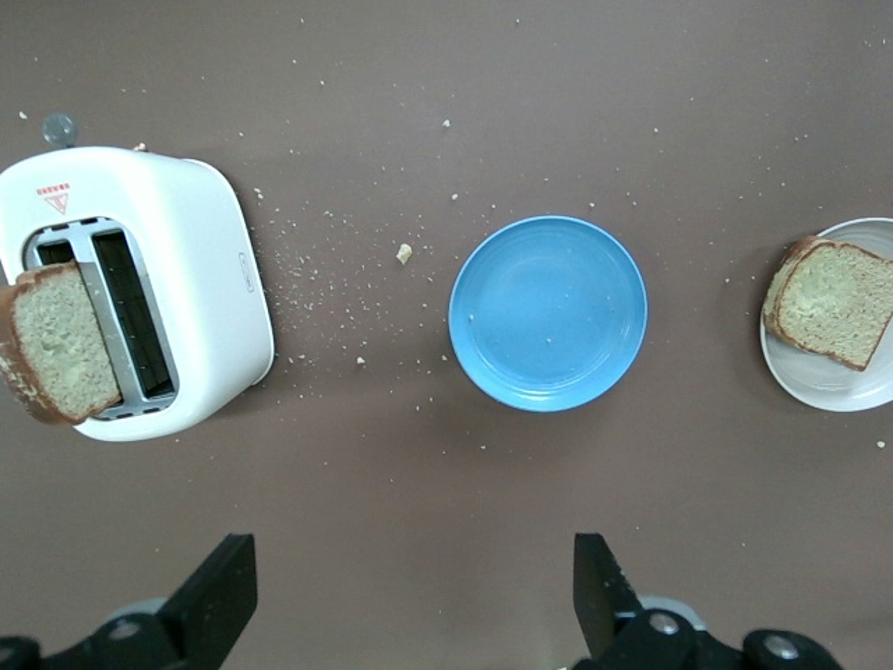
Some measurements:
Is the blue plate at pixel [547, 303] under 9 cm wide?
No.

Horizontal direction for moving the toaster at pixel [149, 224] to the blue plate at pixel [547, 303]? (left/right)
Right.

Is the blue plate at pixel [547, 303] to the right of the bread slice at pixel [53, 356] or to the left of it, in the image?
Right.

Down or up: in the picture, where is the toaster at pixel [149, 224] compared with the bread slice at pixel [53, 356]?
Up.

is the bread slice at pixel [53, 356] farther from the camera than the blue plate at pixel [547, 303] or closer? one word please
Closer.

